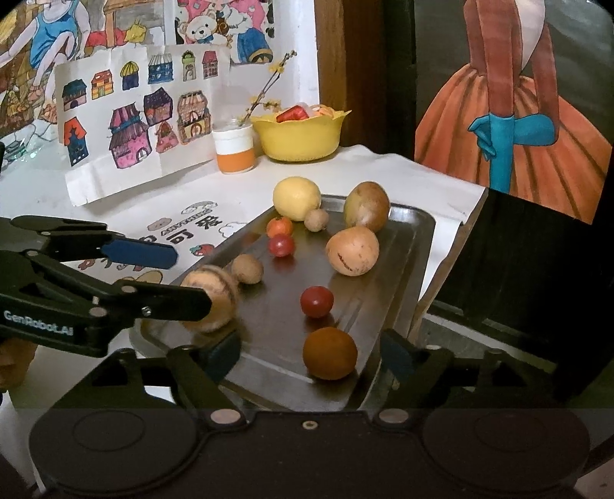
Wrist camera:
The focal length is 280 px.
Can you estimate how far the spot at (x=226, y=234) is from the spot at (x=420, y=478) in millimetres? Tell me briefly.
The straight-line distance between the spot at (x=420, y=478) and the spot at (x=226, y=234) is 338 mm.

Can you estimate how far the spot at (x=378, y=355) is from the spot at (x=366, y=190) in millimetres? Tell me briefly.
The straight-line distance between the spot at (x=366, y=190) and the spot at (x=378, y=355) is 183 mm.

Can you estimate how far the spot at (x=381, y=45) is from the spot at (x=136, y=208) in millimetres? Tell me briefly.
The straight-line distance between the spot at (x=136, y=208) and the spot at (x=381, y=45) is 753 mm.

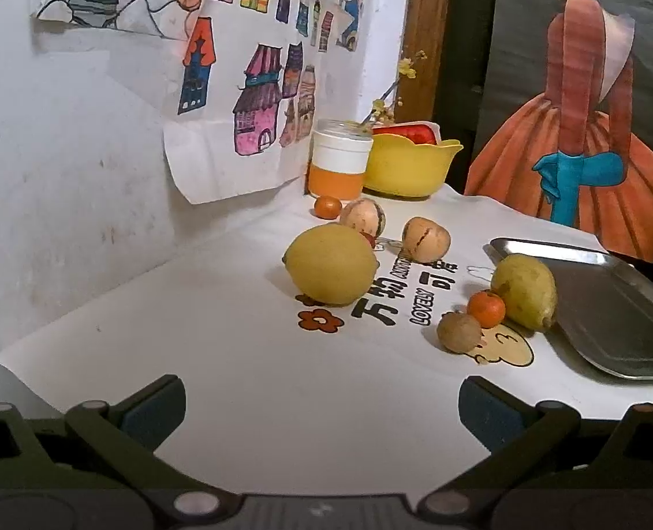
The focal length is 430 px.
Can you estimate how far the spot at (x=432, y=77) is from the spot at (x=395, y=464) in millimetres? Tell me briefly.
The straight-line distance between the spot at (x=395, y=464) and the spot at (x=432, y=77) is 755 mm.

Can you estimate how far the spot at (x=482, y=484) is from the spot at (x=206, y=98) in millimetres? Tell me briefly.
The straight-line distance between the spot at (x=206, y=98) and the spot at (x=482, y=484) is 341 mm.

Can you estimate how far the spot at (x=475, y=30) is from the spot at (x=227, y=302) in millimetres? Tell me briefly.
The straight-line distance between the spot at (x=227, y=302) and the spot at (x=475, y=30) is 937 mm.

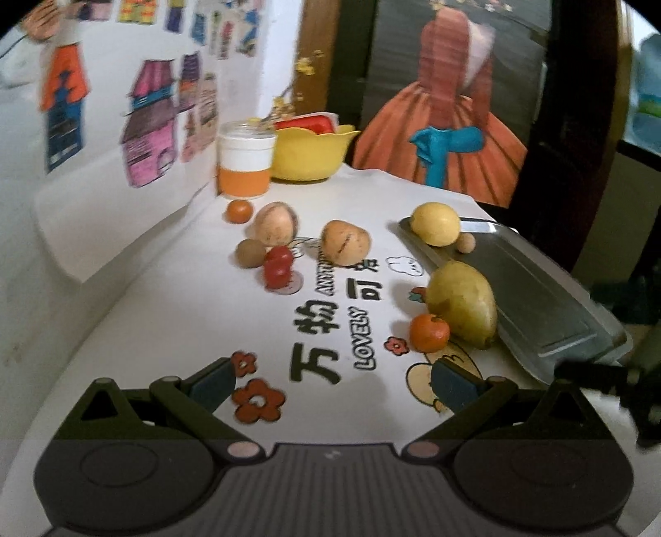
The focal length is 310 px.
Can you estimate how far the spot at (x=429, y=82) is from the spot at (x=198, y=226) in millimetres? Tell me briefly.
The straight-line distance between the spot at (x=198, y=226) and the spot at (x=429, y=82) is 799 mm.

Can you estimate how far the spot at (x=308, y=143) is from the spot at (x=244, y=77) in millimetres? Tell me briefly.
The straight-line distance between the spot at (x=244, y=77) and the spot at (x=308, y=143) is 186 mm.

Can you estimate how far the spot at (x=136, y=232) is from the spot at (x=121, y=155) in millimetres? Tell me briefly.
The straight-line distance between the spot at (x=121, y=155) and the spot at (x=136, y=232) is 66 mm.

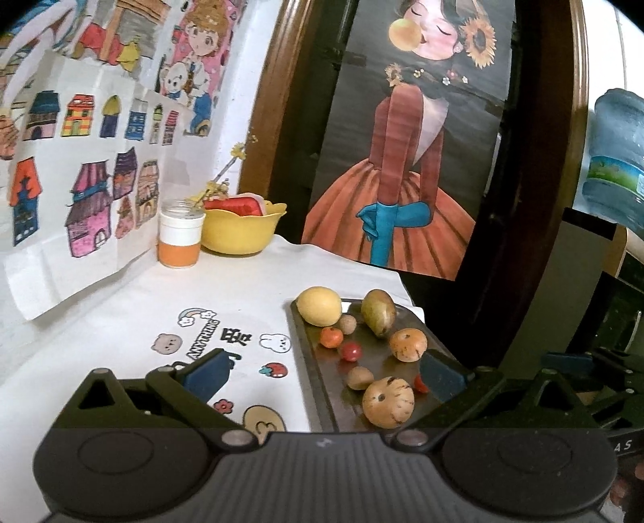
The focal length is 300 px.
Can you estimate how far the spot at (x=116, y=258) is from the spot at (x=429, y=227) in millimetres? Tell me briefly.
The straight-line distance between the spot at (x=429, y=227) and the spot at (x=116, y=258) is 927 mm.

Can you estimate how far the spot at (x=118, y=219) is from the spot at (x=217, y=396) in millimetres? Tell me briefly.
The straight-line distance between the spot at (x=217, y=396) and the spot at (x=118, y=219) is 266 mm.

Can you estimate how far the spot at (x=501, y=383) is from the spot at (x=171, y=205) in millimetres? Tell me briefly.
The straight-line distance between the spot at (x=171, y=205) and the spot at (x=501, y=383) is 525 mm.

